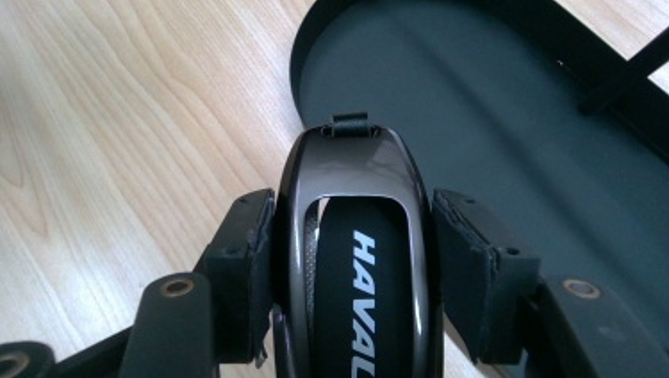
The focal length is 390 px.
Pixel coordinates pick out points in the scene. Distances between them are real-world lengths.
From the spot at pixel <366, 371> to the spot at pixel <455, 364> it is 5.6 inches.
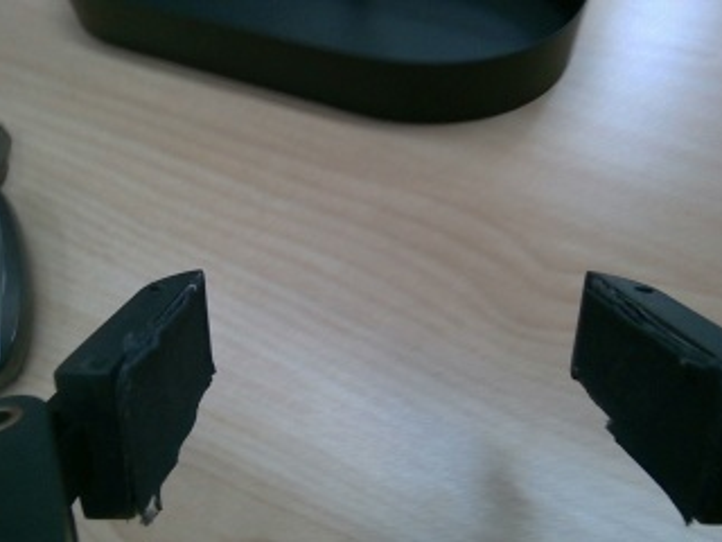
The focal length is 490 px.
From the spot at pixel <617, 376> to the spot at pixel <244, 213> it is 5.5 inches.
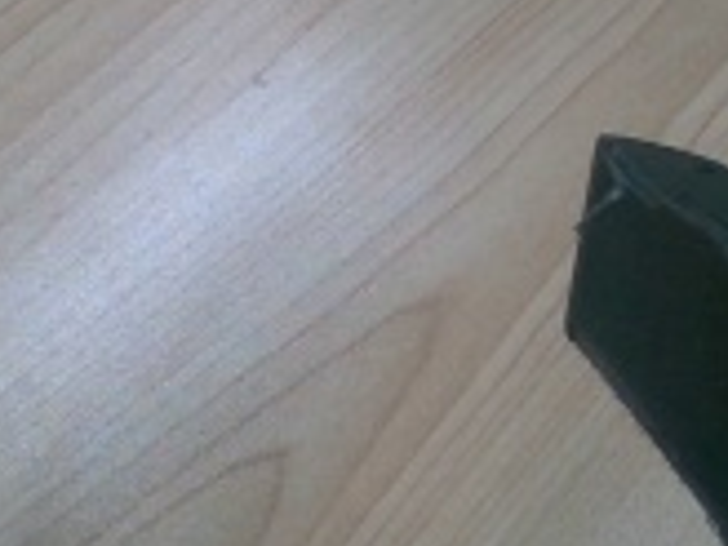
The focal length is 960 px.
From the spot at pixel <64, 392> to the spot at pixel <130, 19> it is 3.0 inches.
